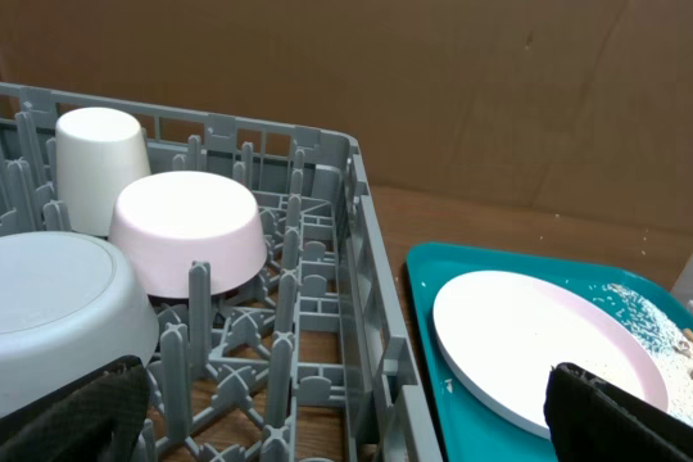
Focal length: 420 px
**To tow the white cup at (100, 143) toward the nearer side edge of the picture, do you pull it left?**
Yes.

**Suppose the robot wants the white cup to leave its view as fast as possible. Should it rotate the camera right or left?**
Right.

